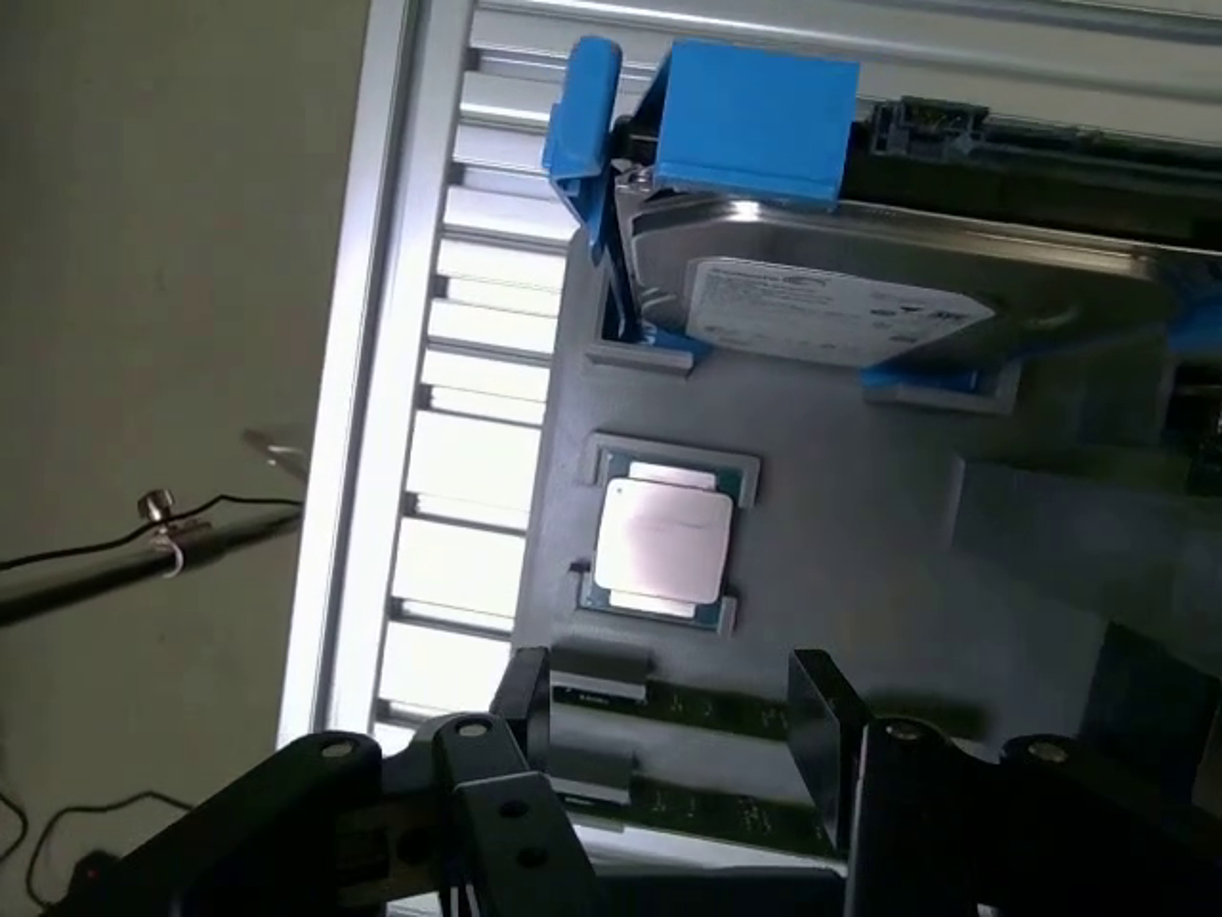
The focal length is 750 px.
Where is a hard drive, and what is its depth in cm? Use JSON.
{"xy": [841, 306], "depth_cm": 15.9}
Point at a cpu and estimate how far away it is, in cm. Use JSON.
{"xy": [663, 543], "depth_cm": 24.6}
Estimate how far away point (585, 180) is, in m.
0.112
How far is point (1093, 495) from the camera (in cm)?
16.8
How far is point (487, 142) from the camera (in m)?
0.263
